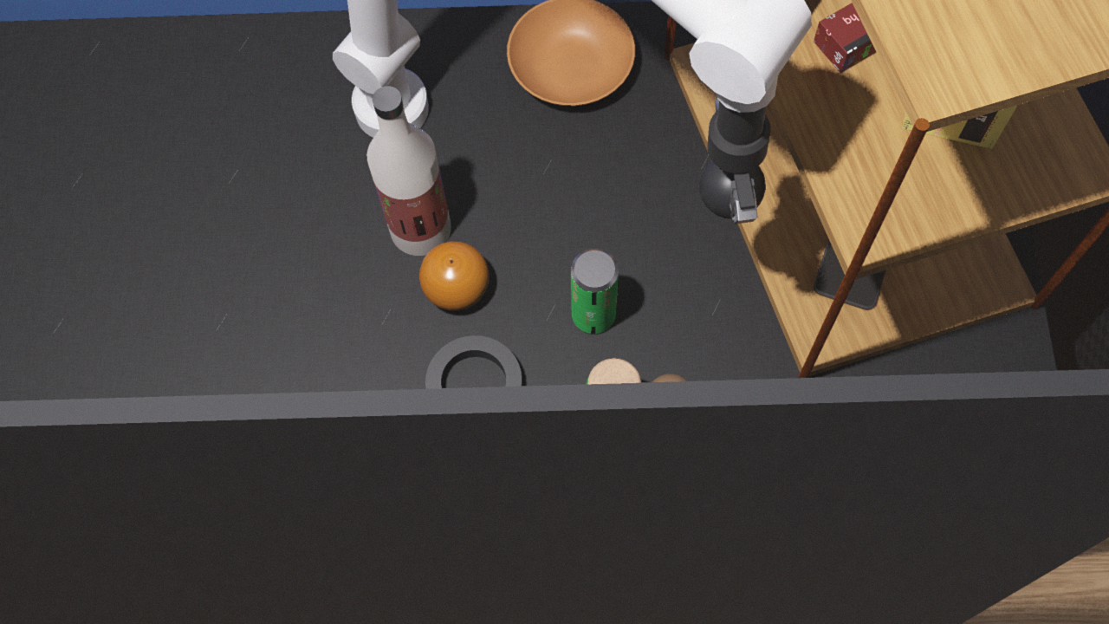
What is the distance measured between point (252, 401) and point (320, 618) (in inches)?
35.16

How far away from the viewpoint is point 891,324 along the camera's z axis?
60.18 inches

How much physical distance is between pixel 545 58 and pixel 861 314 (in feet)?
1.731

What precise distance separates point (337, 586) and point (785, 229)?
696mm

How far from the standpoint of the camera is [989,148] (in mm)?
1296

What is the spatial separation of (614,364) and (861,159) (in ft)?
1.128

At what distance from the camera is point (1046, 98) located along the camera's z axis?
1317mm

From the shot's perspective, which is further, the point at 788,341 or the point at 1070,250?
the point at 1070,250

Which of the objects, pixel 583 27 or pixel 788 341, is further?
pixel 583 27

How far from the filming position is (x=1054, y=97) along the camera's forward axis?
1317 mm

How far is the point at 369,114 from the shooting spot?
1.630 meters

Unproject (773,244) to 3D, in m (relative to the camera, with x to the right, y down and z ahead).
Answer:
(0.266, -0.082, 1.571)

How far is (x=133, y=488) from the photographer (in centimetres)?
113.0

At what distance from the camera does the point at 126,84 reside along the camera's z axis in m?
1.696

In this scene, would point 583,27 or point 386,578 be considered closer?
point 386,578

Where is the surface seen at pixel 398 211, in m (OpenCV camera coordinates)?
(-0.179, -0.116, 1.484)

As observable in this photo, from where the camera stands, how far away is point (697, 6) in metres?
1.050
